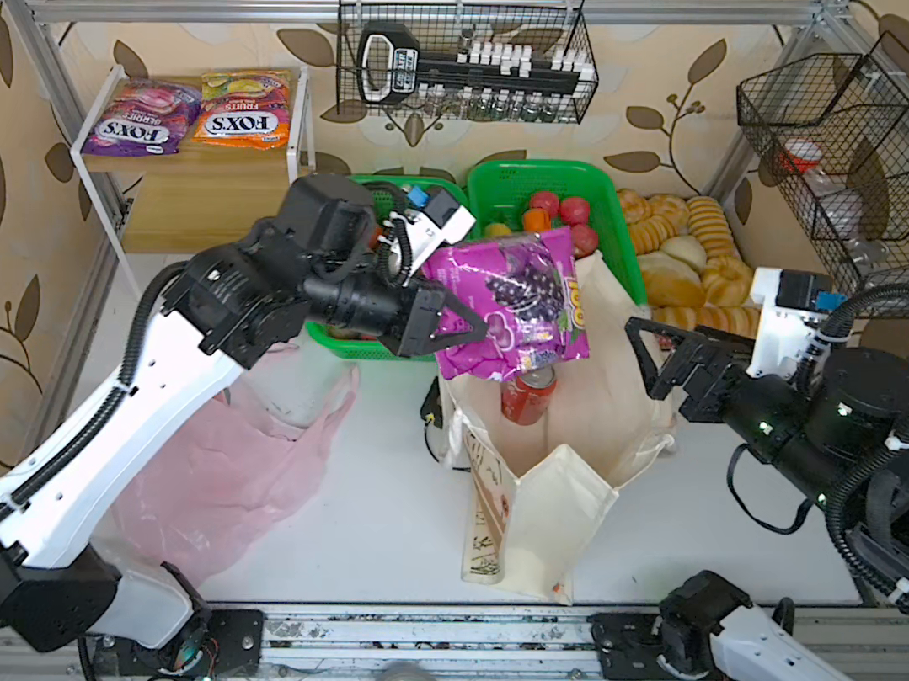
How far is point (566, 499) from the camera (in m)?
0.641
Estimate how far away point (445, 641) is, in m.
0.760
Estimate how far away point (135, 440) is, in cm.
41.1
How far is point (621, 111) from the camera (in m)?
1.091
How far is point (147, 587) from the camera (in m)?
0.561
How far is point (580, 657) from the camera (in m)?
0.752
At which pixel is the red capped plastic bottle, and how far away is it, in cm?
(803, 155), 81.7 cm
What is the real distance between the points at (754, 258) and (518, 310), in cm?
80.7
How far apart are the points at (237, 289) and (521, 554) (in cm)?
57.9
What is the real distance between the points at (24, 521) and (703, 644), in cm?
66.0
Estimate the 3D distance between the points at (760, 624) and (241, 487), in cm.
61.5
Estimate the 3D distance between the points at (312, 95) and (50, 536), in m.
0.648
